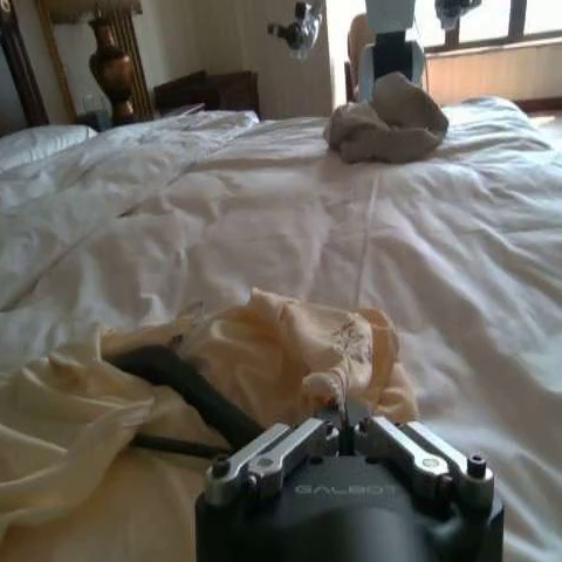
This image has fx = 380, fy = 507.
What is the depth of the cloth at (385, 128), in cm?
104.7
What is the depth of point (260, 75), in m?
3.372
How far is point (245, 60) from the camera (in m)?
3.361
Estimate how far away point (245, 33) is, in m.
3.288
